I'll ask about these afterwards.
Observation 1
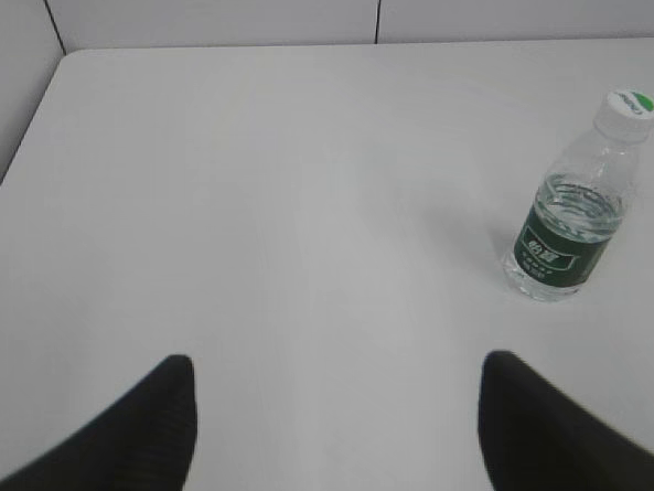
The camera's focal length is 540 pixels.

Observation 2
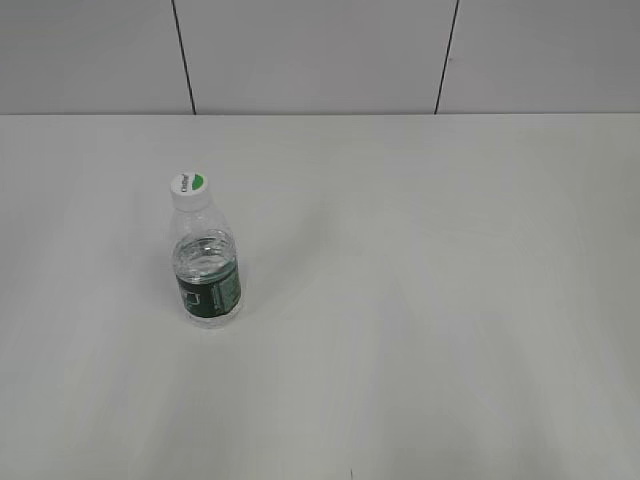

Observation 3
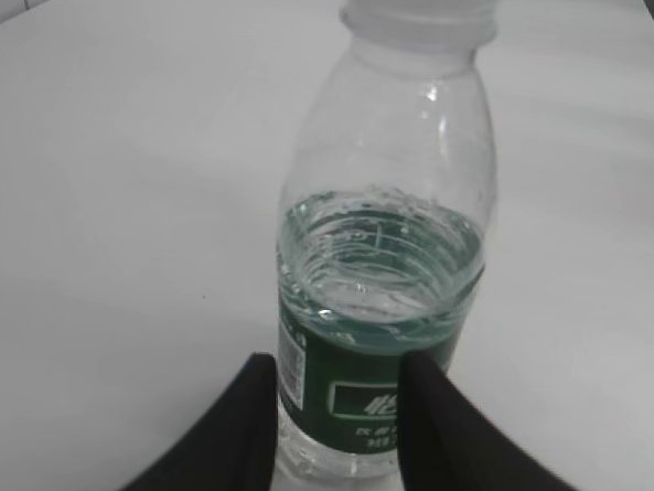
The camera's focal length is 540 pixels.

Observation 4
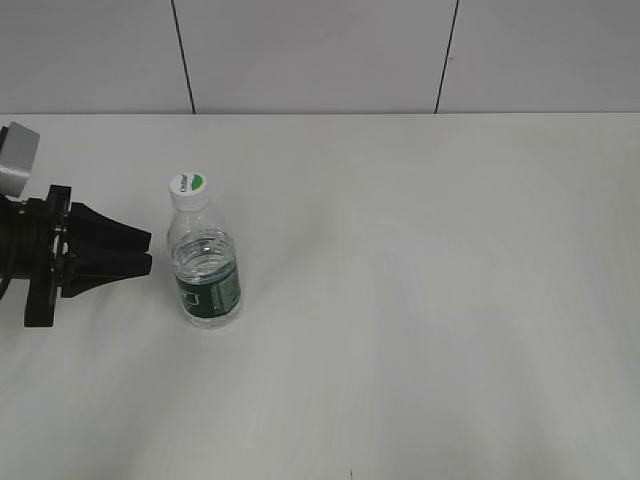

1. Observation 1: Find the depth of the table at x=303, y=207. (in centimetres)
About 51.1 centimetres
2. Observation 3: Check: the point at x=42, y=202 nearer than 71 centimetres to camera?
Yes
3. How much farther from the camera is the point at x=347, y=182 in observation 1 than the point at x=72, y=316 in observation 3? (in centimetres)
28.8 centimetres
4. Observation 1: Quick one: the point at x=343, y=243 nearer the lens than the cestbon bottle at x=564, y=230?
No
